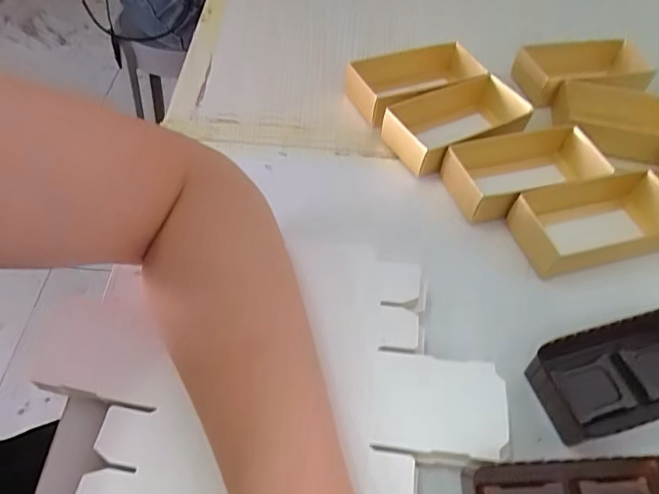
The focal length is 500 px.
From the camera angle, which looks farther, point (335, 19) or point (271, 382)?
point (335, 19)

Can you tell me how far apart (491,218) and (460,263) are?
5.7 cm

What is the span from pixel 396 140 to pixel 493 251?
11.7 cm

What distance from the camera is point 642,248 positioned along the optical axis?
1.165 ft

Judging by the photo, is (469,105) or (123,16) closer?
(469,105)

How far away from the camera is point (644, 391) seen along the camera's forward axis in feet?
0.962

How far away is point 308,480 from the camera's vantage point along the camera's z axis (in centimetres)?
21.4

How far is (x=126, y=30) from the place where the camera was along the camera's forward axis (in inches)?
37.47

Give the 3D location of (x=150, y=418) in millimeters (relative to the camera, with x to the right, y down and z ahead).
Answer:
(-93, 89, 258)

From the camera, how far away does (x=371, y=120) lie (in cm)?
42.6

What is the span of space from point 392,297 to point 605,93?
0.295m

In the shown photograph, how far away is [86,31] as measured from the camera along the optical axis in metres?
1.657

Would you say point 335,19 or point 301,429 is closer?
point 301,429

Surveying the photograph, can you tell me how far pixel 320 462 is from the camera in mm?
219

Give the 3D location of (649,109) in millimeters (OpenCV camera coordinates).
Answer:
(281, -121, 441)

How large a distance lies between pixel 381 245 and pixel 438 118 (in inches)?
6.93

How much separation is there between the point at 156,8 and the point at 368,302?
31.43 inches

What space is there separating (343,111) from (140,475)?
1.085 ft

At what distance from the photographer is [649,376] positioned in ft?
0.975

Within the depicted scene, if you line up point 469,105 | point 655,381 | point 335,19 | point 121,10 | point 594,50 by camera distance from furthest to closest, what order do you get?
point 121,10
point 335,19
point 594,50
point 469,105
point 655,381

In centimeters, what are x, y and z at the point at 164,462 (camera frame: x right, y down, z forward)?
(-8.2, 10.7, 24.7)

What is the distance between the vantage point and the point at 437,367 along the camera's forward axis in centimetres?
28.0

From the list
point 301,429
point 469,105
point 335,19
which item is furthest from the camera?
point 335,19
